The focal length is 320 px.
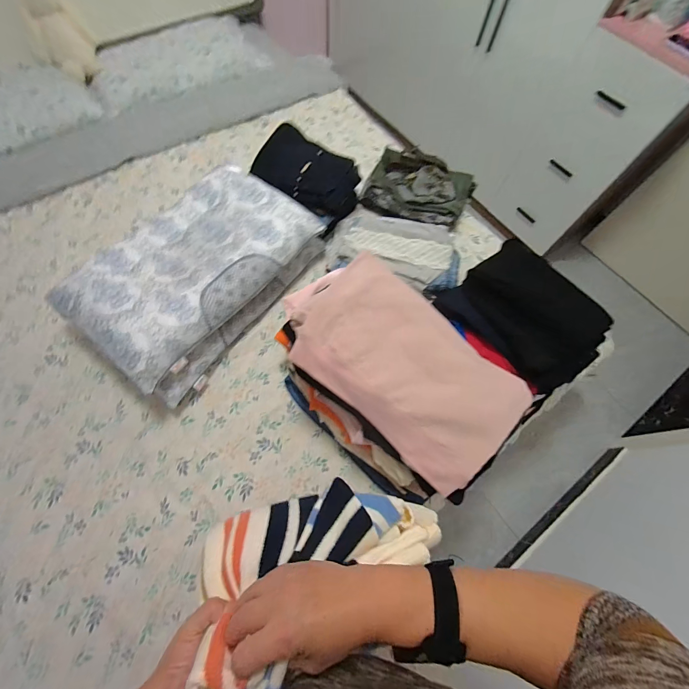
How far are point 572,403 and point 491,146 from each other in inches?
49.56

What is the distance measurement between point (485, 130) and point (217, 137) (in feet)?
4.055

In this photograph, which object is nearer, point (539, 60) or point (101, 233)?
point (101, 233)

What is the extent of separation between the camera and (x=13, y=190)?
1.145m

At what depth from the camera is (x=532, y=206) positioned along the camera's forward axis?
5.109 feet

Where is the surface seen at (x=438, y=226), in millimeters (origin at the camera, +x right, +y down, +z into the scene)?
(291, -364, 982)

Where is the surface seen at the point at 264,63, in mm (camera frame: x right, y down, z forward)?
(-362, -1268, 1439)

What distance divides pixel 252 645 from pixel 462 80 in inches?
80.58

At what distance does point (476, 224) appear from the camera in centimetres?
115.0

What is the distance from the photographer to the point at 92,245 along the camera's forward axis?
3.480ft

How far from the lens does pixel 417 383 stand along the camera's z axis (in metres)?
0.620

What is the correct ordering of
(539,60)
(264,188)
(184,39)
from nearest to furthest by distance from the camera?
(264,188) → (539,60) → (184,39)

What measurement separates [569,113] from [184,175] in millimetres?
1518

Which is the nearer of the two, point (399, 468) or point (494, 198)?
point (399, 468)

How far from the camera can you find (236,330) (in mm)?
909

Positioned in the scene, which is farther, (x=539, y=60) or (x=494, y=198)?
(x=494, y=198)

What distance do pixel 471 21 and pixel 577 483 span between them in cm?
196.6

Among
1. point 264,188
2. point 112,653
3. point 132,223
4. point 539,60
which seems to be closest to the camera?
point 112,653

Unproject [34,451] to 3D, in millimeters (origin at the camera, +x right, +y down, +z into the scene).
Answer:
(-793, 272, 816)

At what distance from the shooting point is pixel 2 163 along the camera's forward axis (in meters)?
1.149

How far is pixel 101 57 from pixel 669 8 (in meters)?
2.100

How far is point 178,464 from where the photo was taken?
0.807 metres

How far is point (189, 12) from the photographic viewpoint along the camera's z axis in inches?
58.38
